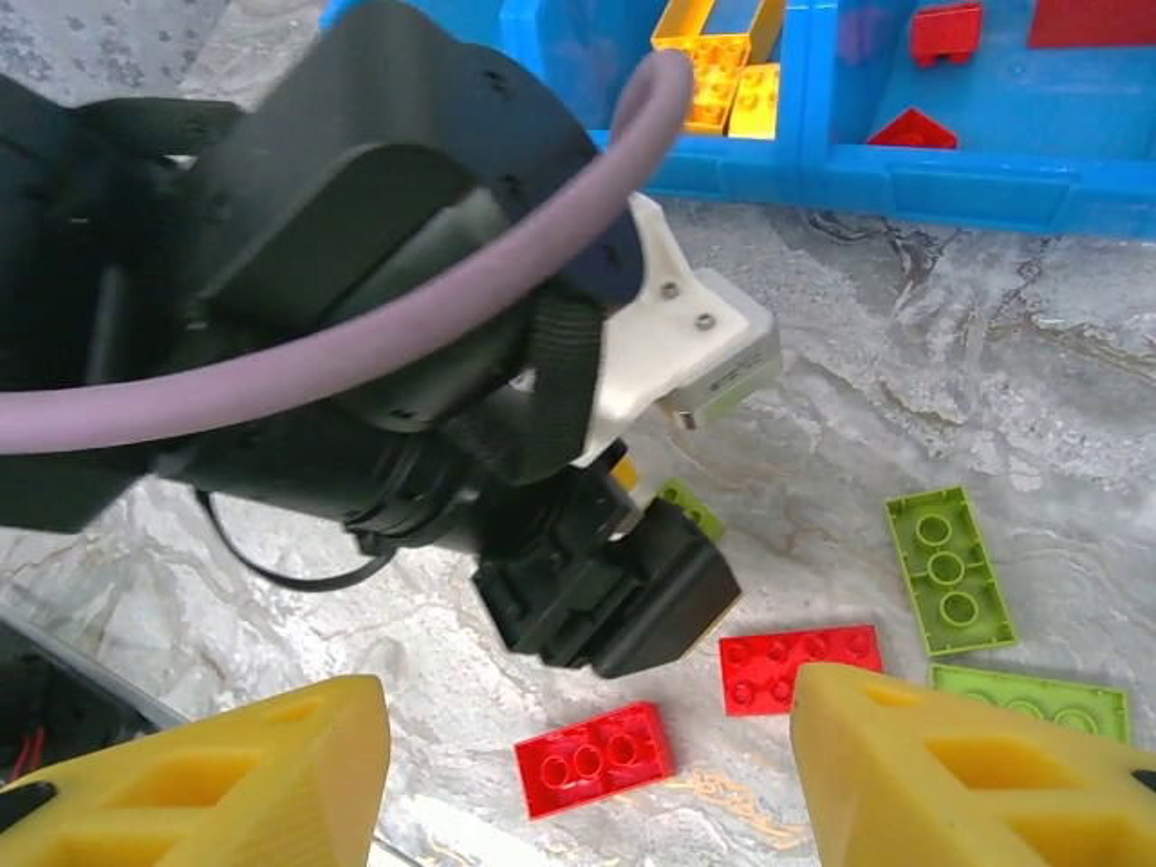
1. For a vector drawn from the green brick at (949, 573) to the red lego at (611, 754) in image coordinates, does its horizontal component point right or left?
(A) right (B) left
B
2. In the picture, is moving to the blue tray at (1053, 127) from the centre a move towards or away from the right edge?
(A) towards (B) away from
A
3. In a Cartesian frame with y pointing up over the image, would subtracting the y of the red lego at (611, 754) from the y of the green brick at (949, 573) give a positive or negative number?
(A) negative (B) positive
B
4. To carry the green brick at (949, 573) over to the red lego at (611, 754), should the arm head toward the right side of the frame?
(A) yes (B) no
B
